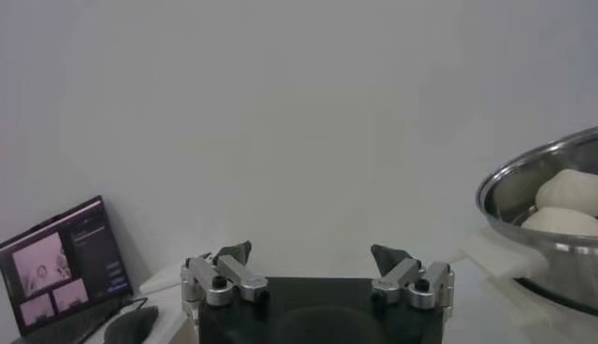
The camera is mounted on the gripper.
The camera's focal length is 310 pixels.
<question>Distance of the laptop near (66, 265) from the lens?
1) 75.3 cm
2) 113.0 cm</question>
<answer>1</answer>
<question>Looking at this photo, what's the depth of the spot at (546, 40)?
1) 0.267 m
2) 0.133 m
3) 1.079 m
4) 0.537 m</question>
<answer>4</answer>
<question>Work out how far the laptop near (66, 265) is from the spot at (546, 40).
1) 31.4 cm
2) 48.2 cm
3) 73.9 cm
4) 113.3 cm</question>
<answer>4</answer>
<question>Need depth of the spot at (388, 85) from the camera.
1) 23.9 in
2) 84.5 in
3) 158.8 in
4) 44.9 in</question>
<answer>1</answer>
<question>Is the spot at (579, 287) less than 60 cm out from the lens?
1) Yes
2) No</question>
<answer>1</answer>
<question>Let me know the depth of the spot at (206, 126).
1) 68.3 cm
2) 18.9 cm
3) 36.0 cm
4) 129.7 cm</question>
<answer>1</answer>
